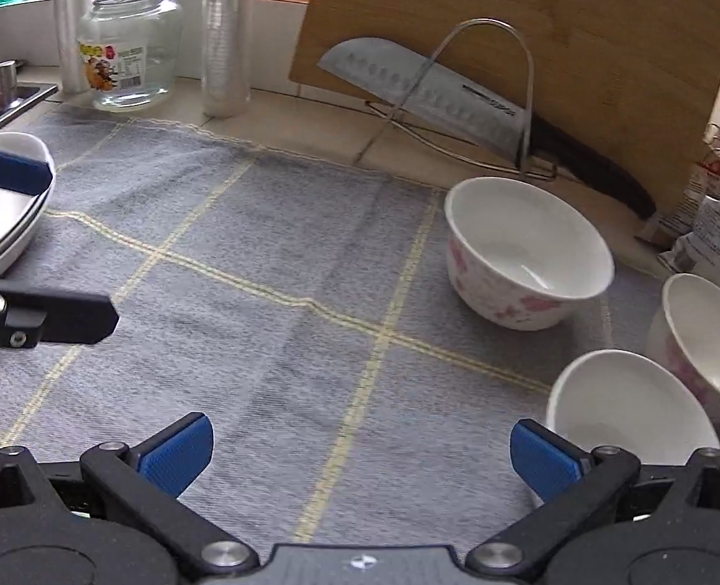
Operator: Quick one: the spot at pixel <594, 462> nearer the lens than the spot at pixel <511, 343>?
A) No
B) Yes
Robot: B)
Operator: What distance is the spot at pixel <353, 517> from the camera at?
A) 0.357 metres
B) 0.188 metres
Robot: B)
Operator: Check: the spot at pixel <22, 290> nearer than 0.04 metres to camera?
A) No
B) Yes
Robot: A)
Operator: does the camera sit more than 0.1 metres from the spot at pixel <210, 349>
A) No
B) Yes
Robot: B)
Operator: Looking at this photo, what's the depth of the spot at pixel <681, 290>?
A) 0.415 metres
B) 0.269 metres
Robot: B)
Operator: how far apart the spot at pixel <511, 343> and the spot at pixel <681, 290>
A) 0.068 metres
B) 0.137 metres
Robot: B)
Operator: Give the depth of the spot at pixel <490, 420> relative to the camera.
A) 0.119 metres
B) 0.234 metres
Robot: B)
